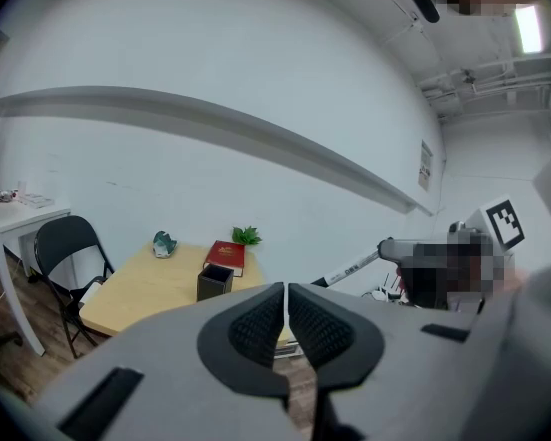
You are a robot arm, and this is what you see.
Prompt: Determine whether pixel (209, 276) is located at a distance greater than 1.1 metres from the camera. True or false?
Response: False.

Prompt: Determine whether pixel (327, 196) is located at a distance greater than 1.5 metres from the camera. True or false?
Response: False.

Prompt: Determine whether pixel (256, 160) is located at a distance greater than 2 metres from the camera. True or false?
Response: False.

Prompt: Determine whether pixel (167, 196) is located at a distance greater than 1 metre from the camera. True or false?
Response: False.

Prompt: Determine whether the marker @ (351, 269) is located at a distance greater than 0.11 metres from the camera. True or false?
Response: True.

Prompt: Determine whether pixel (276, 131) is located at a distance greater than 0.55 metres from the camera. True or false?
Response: True.

